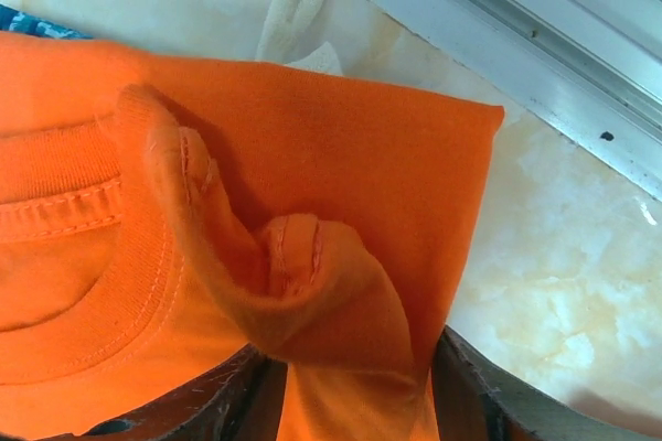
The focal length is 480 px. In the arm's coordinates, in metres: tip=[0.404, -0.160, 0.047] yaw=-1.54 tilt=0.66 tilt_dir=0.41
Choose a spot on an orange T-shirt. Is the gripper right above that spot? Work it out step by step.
Orange T-shirt: pixel (203, 206)
Spot straight below the gripper: (358, 333)
Error right in the picture: about -0.037 m
Error up in the picture: about 0.041 m
Picture right, in the arm's axes = (cos(yaw), sin(yaw)) = (cos(-1.54), sin(-1.54)) = (0.031, -1.000)
Picture up, in the arm's axes = (-sin(yaw), cos(yaw)) = (1.000, 0.031)
Move = error right * picture right + error up * picture up = -0.037 * (0.031, -1.000) + 0.041 * (1.000, 0.031) = (0.040, 0.038) m
Goal = tip + move = (0.404, -0.160) + (0.040, 0.038) = (0.444, -0.122) m
Distance to move = sqrt(0.040^2 + 0.038^2) = 0.055 m
Lined up (within 0.02 m)? 0.055 >= 0.02, so no
